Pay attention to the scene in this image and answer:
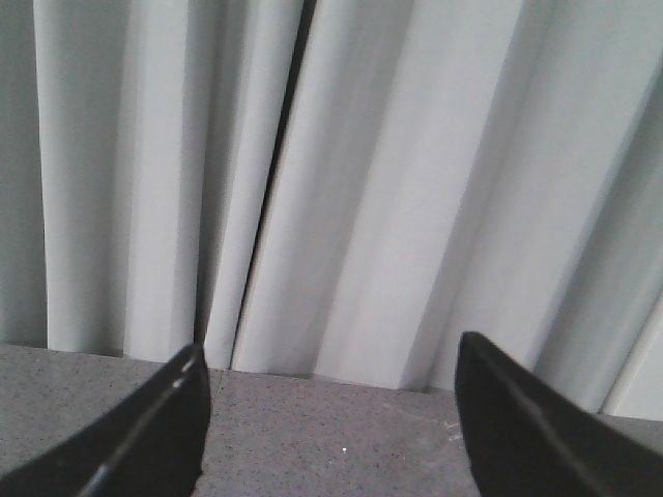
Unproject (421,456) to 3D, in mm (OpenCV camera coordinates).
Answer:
(111, 263, 615)

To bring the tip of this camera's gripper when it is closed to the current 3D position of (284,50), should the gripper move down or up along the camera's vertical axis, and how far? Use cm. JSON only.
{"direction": "up", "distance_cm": 22.3}

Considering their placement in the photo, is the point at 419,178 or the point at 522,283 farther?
the point at 522,283

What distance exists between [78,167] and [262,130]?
8.57 inches

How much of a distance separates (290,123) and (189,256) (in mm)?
204

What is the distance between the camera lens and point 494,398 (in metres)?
0.09

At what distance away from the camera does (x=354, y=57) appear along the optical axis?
0.54 meters

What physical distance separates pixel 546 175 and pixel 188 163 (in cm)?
41.9

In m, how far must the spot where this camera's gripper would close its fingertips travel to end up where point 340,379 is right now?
0.64

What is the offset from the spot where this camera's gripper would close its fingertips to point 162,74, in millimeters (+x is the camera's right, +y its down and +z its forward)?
(-173, -198, 409)

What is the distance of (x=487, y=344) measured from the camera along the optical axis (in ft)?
0.35

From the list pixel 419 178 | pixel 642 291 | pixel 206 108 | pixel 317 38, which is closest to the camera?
pixel 317 38

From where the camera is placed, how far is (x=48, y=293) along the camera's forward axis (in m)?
0.64

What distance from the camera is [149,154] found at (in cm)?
56.9

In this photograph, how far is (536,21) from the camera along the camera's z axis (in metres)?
0.53

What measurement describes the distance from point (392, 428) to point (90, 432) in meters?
0.62

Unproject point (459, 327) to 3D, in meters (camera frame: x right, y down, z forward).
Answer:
(0.185, 0.129, 0.721)

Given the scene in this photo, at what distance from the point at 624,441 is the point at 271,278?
57.2 cm

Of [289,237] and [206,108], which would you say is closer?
[206,108]

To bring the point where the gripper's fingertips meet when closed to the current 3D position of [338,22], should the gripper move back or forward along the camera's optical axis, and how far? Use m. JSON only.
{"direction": "forward", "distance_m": 0.397}

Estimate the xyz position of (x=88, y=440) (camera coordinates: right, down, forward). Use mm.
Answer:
(-35, 30, 75)

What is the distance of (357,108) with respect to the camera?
1.895 feet

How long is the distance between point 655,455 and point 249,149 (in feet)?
1.72

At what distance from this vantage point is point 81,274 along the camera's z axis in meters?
0.64

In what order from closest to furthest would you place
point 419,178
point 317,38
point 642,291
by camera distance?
point 317,38
point 419,178
point 642,291

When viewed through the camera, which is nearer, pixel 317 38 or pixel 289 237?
pixel 317 38

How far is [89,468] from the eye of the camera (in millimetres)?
67
